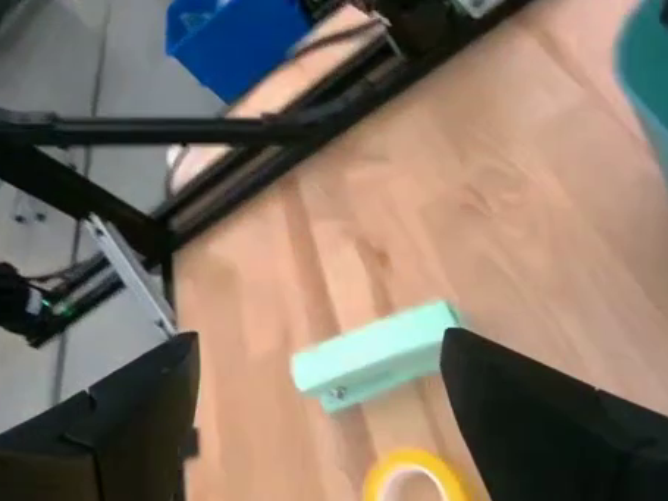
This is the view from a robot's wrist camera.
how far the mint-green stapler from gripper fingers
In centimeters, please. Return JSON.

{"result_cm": 20.6}

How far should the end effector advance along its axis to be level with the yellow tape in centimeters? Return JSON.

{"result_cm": 12.7}

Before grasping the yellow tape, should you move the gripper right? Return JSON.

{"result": true}

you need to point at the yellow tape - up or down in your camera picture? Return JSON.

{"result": "down"}

